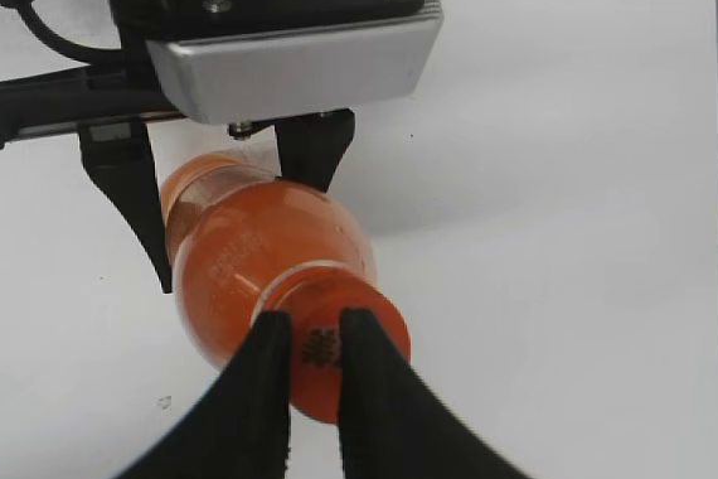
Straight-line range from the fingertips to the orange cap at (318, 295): 0.013 m.
